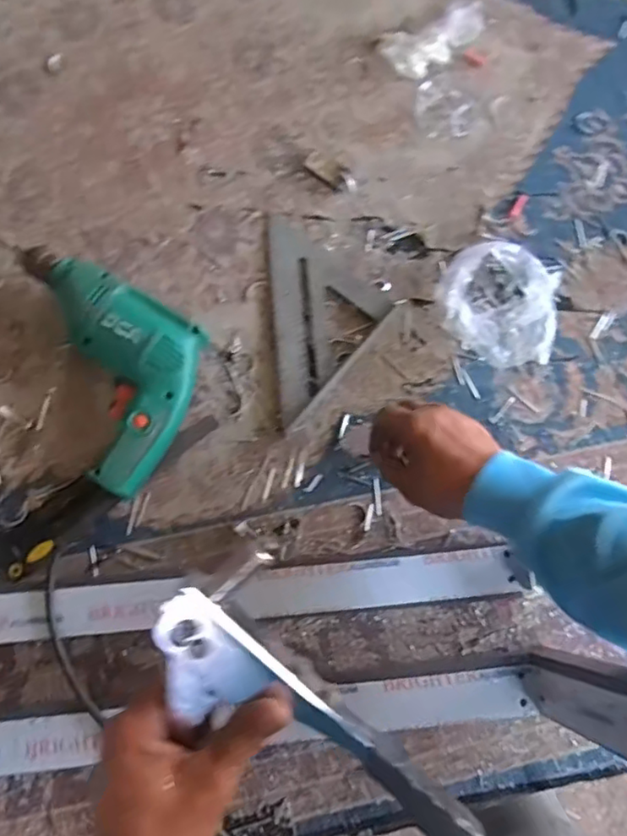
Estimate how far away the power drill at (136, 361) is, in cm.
59.2
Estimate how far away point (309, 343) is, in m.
0.63
